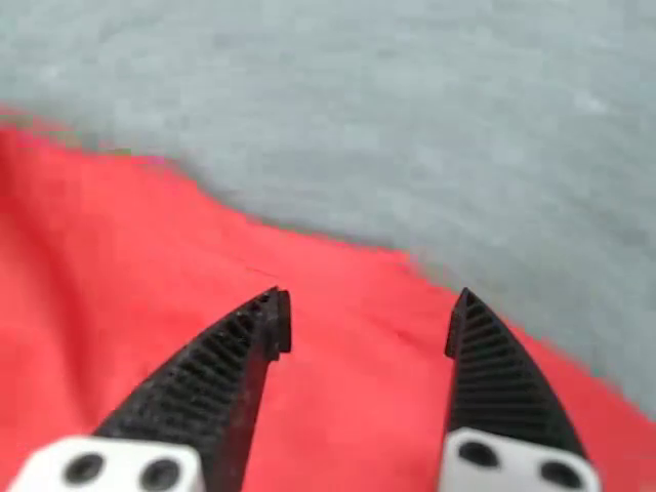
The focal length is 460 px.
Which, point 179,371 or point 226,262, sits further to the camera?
point 226,262

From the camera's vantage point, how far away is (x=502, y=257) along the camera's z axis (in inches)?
7.72

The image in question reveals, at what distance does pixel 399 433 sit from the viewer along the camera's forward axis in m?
0.203

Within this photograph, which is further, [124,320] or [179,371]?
[124,320]

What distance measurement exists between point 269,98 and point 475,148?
92mm

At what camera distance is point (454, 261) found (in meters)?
0.197

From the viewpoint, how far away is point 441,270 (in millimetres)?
201

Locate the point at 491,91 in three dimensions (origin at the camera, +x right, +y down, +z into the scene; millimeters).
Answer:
(70, -61, 192)

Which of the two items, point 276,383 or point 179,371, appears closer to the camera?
point 179,371

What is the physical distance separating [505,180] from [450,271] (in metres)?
0.044

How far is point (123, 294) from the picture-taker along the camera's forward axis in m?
0.200

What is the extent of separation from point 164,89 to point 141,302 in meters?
0.097

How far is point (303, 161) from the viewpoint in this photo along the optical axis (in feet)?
0.678

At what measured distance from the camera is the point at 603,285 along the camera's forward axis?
199 mm

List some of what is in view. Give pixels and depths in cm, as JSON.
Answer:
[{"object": "red shirt", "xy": [134, 288], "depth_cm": 20.0}]

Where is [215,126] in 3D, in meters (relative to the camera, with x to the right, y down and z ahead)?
(-0.048, -0.051, 0.212)

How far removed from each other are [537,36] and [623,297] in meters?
0.116

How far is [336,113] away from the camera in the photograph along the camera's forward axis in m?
0.203
